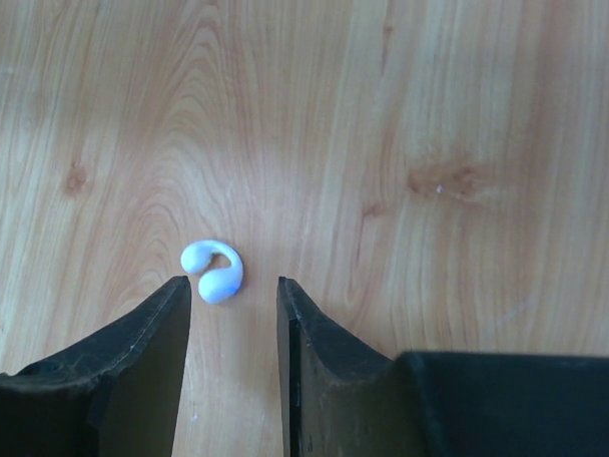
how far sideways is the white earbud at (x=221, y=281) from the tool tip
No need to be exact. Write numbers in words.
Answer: left: four millimetres
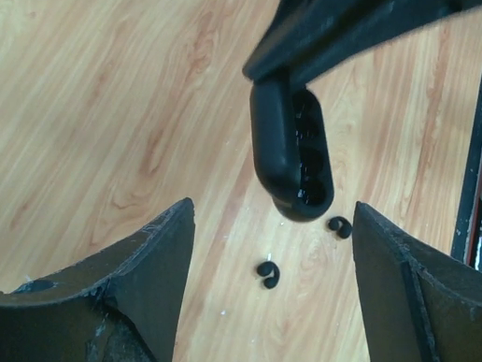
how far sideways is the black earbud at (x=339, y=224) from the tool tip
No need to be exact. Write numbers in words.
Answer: right: seventy-one millimetres
